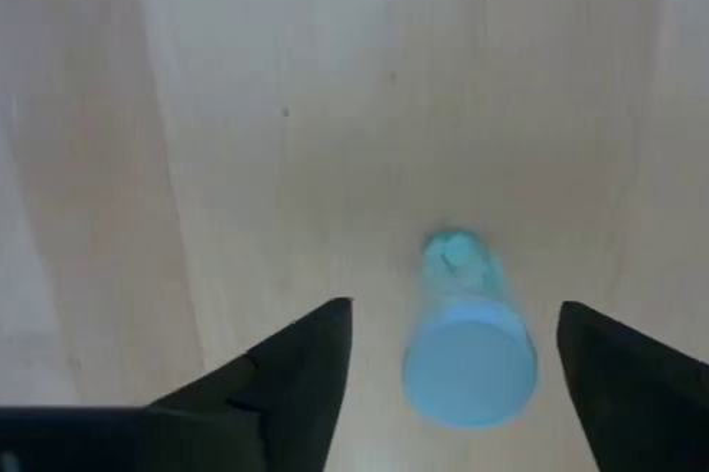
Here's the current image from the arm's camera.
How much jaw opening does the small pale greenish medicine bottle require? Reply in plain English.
The small pale greenish medicine bottle has a width of 2.1 cm.

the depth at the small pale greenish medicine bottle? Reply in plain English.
In camera coordinates, the small pale greenish medicine bottle has a depth of 8.8 cm.

